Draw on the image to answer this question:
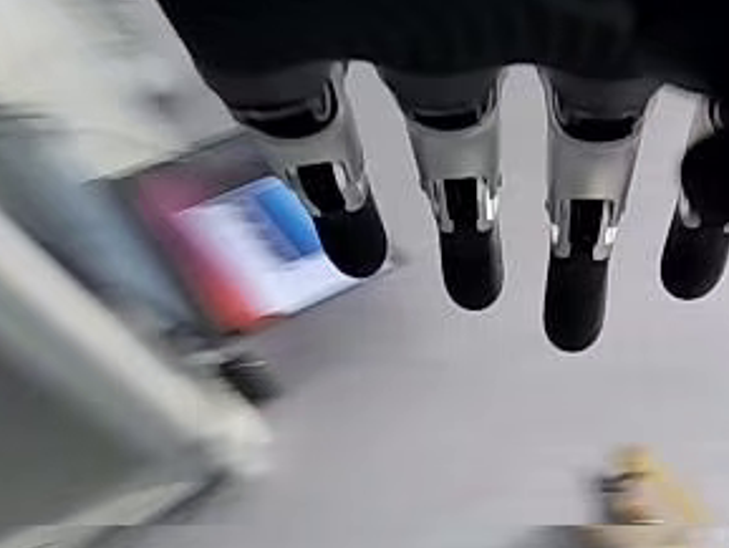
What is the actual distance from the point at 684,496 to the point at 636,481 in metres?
0.085

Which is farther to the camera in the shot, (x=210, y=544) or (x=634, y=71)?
(x=210, y=544)

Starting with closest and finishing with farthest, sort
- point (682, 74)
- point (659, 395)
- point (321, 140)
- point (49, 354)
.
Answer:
point (682, 74), point (321, 140), point (49, 354), point (659, 395)

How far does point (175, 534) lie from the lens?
82.0 cm

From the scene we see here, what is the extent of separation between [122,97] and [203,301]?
0.379 metres

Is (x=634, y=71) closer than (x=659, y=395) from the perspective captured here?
Yes

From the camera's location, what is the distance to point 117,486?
792 mm

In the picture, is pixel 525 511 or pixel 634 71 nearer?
pixel 634 71

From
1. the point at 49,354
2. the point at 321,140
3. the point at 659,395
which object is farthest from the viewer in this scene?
the point at 659,395

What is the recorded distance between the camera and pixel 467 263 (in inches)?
6.66

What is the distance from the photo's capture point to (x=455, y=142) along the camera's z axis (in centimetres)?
13.9

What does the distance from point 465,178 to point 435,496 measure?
0.676 metres

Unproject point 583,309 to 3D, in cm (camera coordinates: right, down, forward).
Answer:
(4.6, 0.7, 16.3)

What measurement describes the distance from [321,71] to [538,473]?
2.421 ft

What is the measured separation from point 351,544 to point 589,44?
0.755m

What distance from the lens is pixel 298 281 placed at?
820 millimetres

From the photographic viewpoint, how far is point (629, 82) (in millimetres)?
73

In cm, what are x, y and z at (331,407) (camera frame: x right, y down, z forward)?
(-3.8, 14.9, 88.2)

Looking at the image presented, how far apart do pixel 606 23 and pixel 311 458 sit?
81.3cm

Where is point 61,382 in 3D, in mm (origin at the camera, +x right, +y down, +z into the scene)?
(-234, 90, 679)

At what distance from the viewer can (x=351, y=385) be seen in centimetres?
89.7

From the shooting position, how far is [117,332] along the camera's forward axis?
67.8cm

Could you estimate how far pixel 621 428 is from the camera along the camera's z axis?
77.5 centimetres
